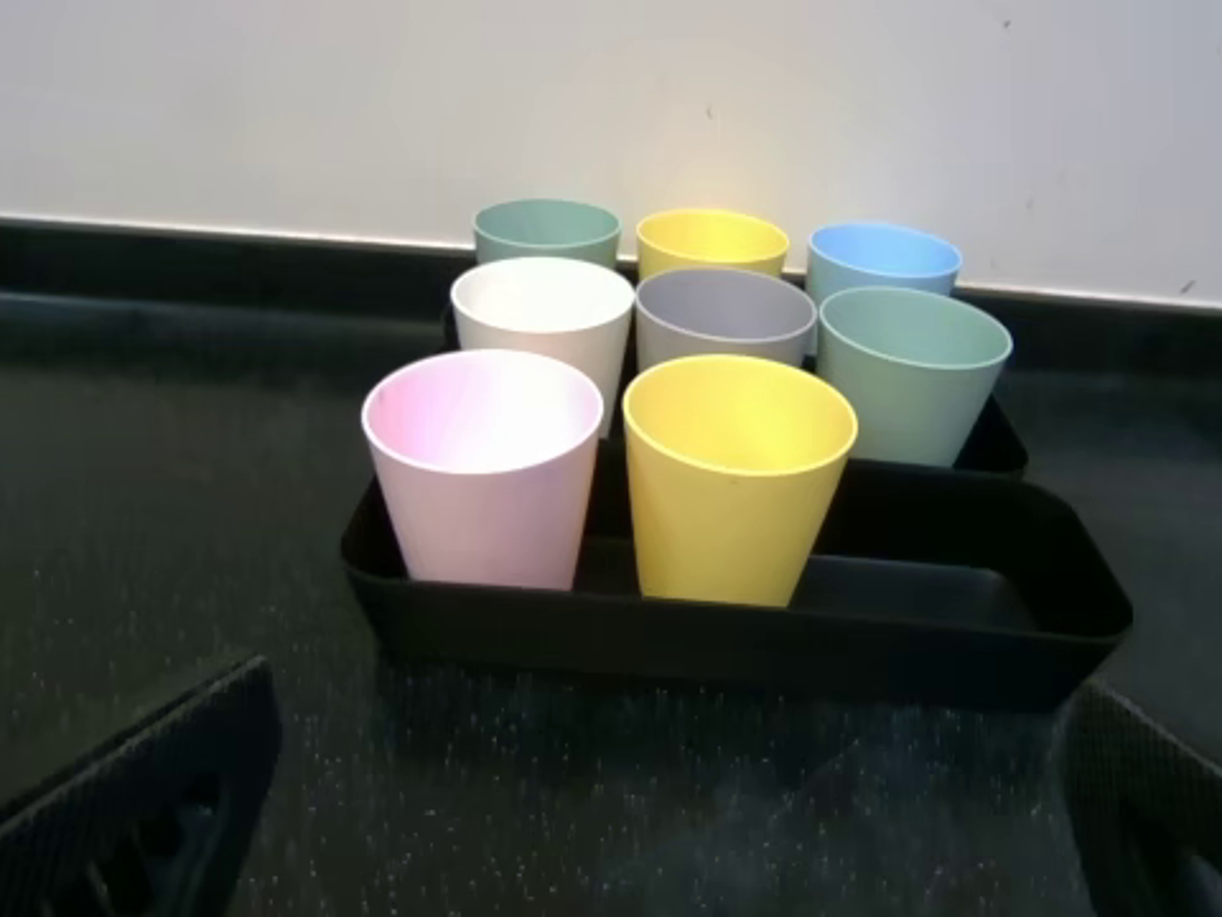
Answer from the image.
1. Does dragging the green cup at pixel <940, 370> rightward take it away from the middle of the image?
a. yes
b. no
a
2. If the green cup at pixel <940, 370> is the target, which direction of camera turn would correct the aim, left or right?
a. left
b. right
b
